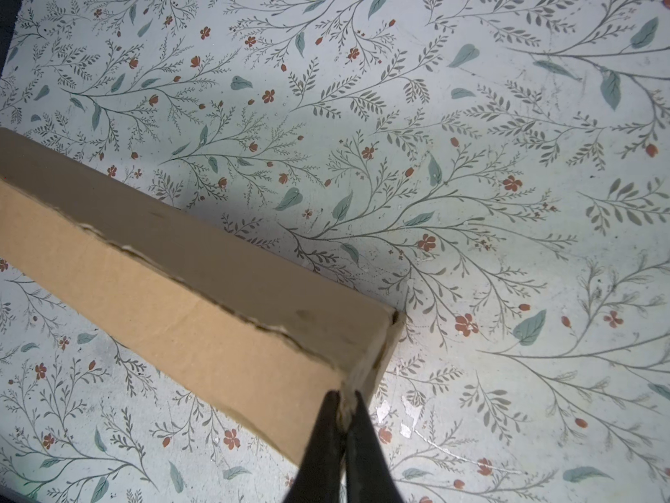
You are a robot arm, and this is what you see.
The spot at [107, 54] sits 419 mm from the camera.
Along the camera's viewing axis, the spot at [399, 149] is 283 mm out.
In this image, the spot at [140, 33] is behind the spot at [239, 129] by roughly 68 mm.
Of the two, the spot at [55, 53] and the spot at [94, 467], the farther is the spot at [55, 53].
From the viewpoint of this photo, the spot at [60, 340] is 366 mm away.
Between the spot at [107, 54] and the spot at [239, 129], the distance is 270 mm.
